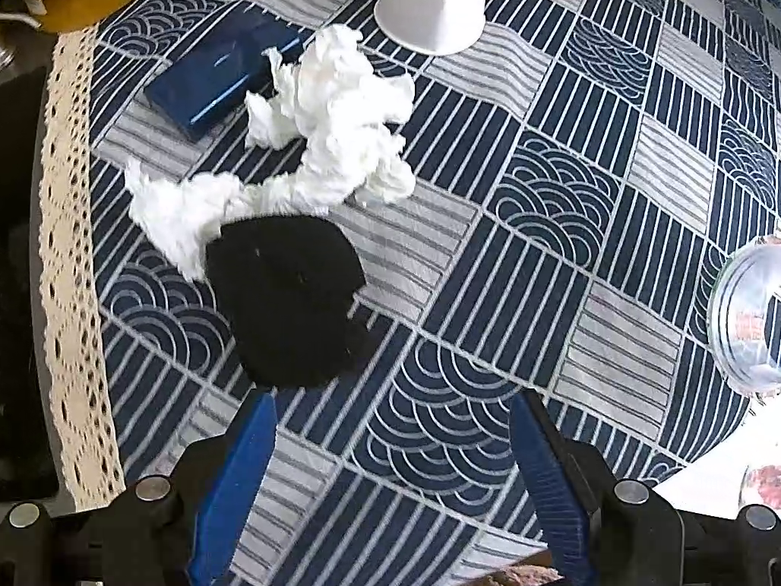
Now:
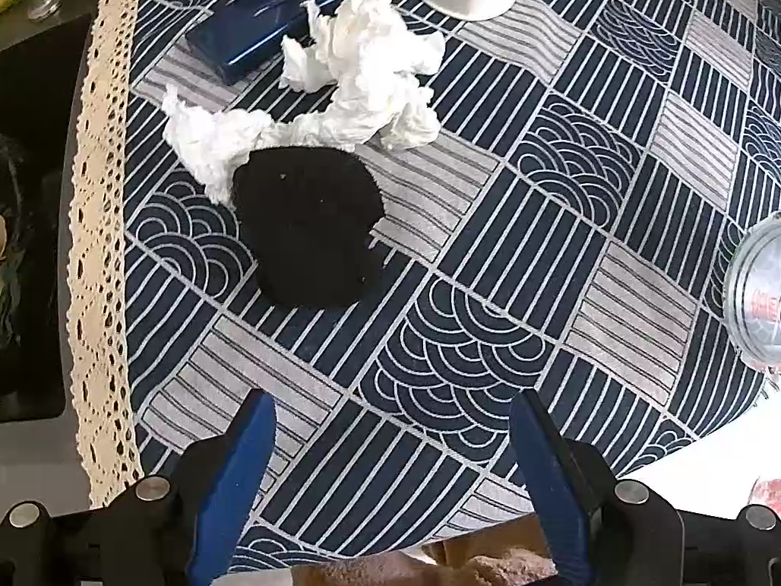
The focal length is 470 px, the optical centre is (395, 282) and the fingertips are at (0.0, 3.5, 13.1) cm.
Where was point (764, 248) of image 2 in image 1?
[748, 268]
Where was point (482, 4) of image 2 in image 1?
[449, 37]
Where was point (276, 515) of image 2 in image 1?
[284, 583]
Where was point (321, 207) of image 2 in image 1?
[299, 276]
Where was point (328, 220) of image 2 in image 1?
[307, 288]
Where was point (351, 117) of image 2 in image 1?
[323, 180]
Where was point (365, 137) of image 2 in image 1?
[338, 199]
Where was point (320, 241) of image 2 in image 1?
[300, 311]
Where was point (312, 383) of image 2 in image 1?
[305, 454]
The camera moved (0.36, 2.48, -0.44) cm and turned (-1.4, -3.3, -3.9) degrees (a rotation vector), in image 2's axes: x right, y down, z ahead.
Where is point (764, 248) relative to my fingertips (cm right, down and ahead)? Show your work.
Same point in image 1: (748, 268)
Lens distortion: too large to triangulate
Estimated depth ≈ 22.1 cm
Right of the camera ≈ 22.5 cm
Down from the camera ≈ -2.1 cm
Offset = (right, down, depth) - fingertips = (22.5, -2.1, 22.1) - (0.0, 3.5, 13.1) = (22.5, -5.6, 9.0) cm
If I closed now, would that point be between the fingertips? no
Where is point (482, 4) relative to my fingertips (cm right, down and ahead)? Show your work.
Same point in image 1: (449, 37)
Lens distortion: too large to triangulate
Estimated depth ≈ 26.9 cm
Right of the camera ≈ 5.7 cm
Down from the camera ≈ -18.4 cm
Offset = (right, down, depth) - fingertips = (5.7, -18.4, 26.9) - (0.0, 3.5, 13.1) = (5.7, -21.9, 13.8) cm
If I closed now, would that point be between the fingertips? no
